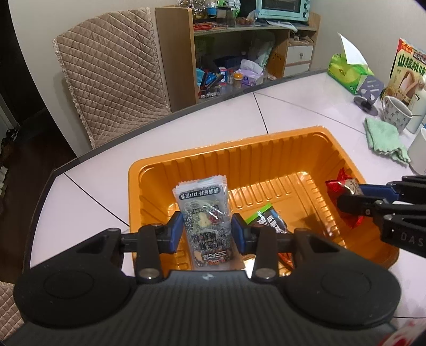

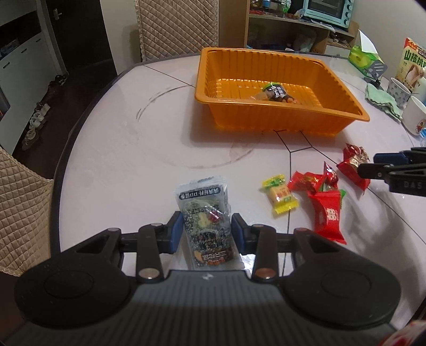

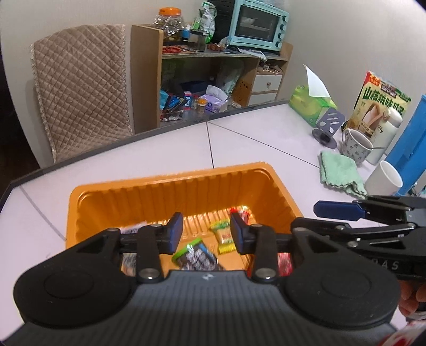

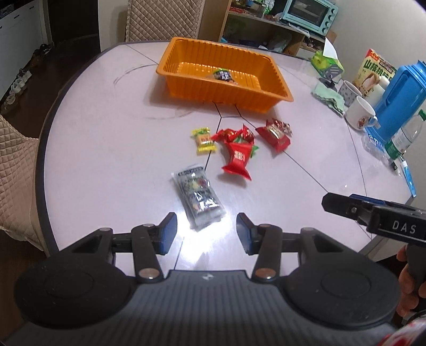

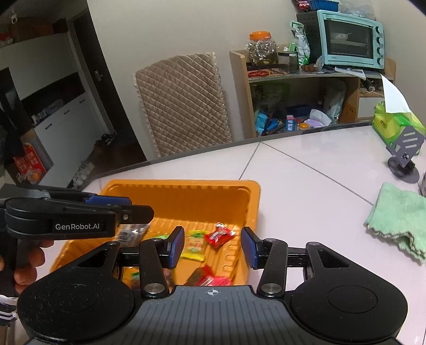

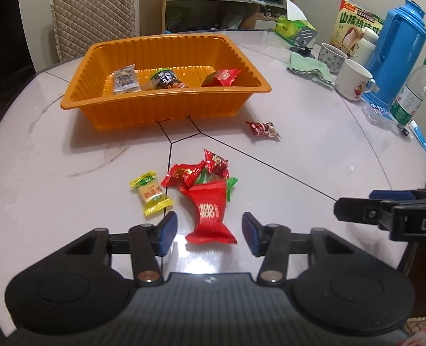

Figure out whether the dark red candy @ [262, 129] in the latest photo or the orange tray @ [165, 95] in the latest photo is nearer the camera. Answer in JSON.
{"answer": "orange tray"}
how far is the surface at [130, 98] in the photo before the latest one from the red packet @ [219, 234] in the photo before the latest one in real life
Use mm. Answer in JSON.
{"answer_mm": 1204}
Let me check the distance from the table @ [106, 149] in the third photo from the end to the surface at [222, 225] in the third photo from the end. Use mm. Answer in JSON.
{"answer_mm": 219}
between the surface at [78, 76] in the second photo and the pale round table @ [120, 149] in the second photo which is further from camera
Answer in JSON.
{"answer": "surface at [78, 76] in the second photo"}
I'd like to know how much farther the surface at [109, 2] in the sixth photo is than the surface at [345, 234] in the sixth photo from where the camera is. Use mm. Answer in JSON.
{"answer_mm": 444}
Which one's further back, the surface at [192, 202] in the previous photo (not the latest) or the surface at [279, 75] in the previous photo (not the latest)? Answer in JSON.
{"answer": "surface at [279, 75] in the previous photo (not the latest)"}
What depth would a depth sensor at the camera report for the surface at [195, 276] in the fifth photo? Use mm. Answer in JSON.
{"answer_mm": 203}
